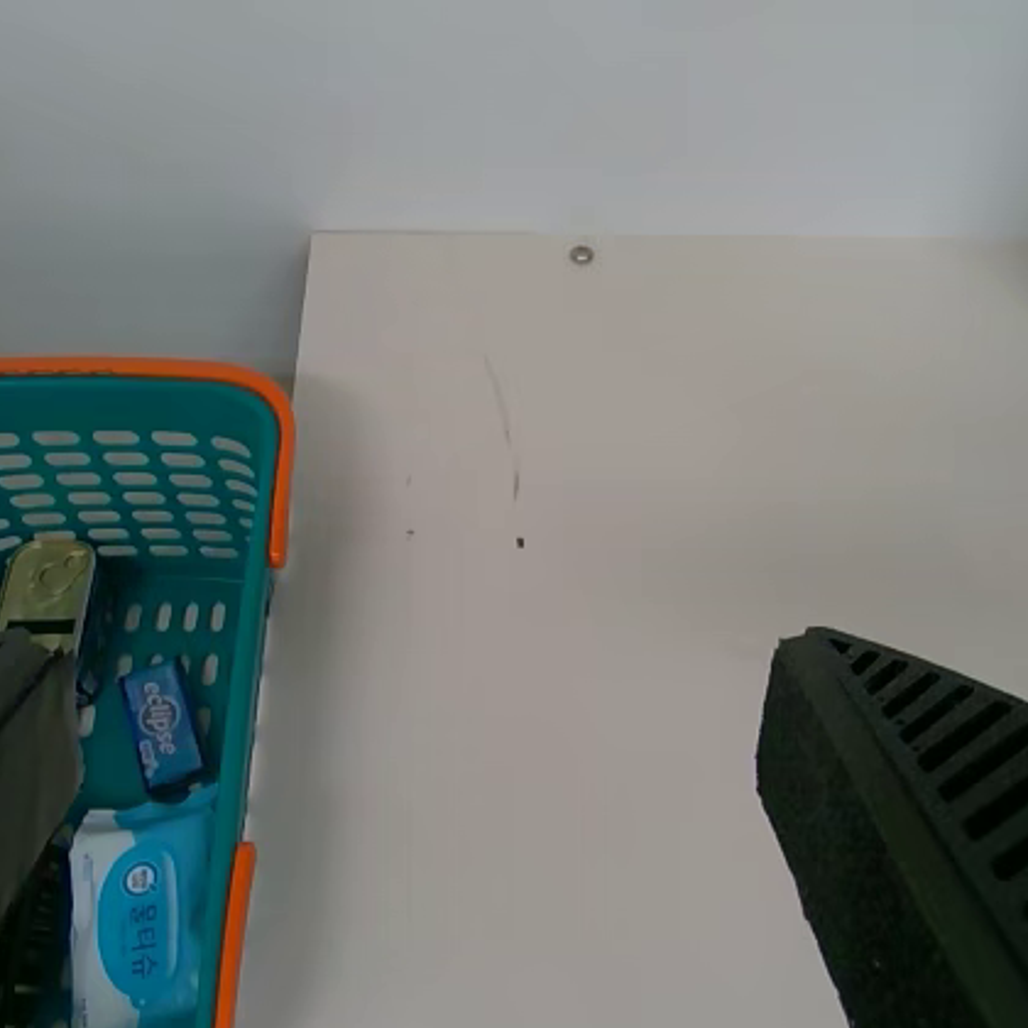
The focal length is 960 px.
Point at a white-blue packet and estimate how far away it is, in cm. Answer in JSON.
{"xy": [138, 943], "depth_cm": 48.5}
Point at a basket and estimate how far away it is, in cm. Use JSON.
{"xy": [270, 414], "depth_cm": 46.6}
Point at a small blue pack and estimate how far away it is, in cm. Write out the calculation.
Pixel: (165, 730)
Opposite edges: (133, 733), (192, 718)
Span in the image = √((192 − 133)² + (733 − 718)²) = 61 px
Real span ≈ 3.6 cm
Distance from the camera = focal length × real span ÷ span in the image = 960 × 3.6 ÷ 61 = 56.7 cm
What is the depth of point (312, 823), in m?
0.433
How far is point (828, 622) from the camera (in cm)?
47.8
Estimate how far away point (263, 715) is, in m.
0.456
